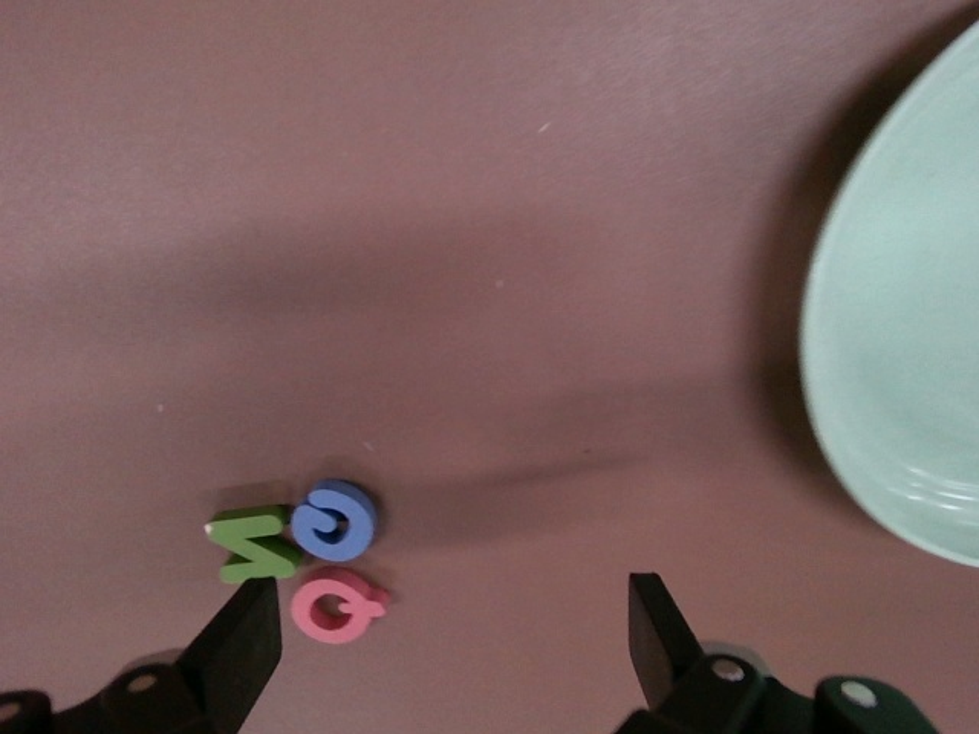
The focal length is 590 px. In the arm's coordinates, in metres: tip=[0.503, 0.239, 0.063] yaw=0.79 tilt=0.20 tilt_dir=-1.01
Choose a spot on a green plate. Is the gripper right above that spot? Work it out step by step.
Green plate: pixel (892, 291)
Spot straight below the gripper: (470, 470)
Gap right in the picture ~ 0.145 m
Gap up in the picture ~ 0.070 m
Picture right, in the arm's axes = (cos(yaw), sin(yaw)) = (cos(0.79), sin(0.79)) = (0.704, 0.710)
Picture up, in the arm's axes = (-sin(yaw), cos(yaw)) = (-0.710, 0.704)
Move = gap right * picture right + gap up * picture up = 0.145 * (0.704, 0.710) + 0.070 * (-0.710, 0.704) = (0.052, 0.152) m
New position = tip + move = (0.503, 0.239) + (0.052, 0.152) = (0.555, 0.391) m
Distance to move = sqrt(0.052**2 + 0.152**2) = 0.161 m
Lined up (within 0.02 m)? 0.161 >= 0.02, so no
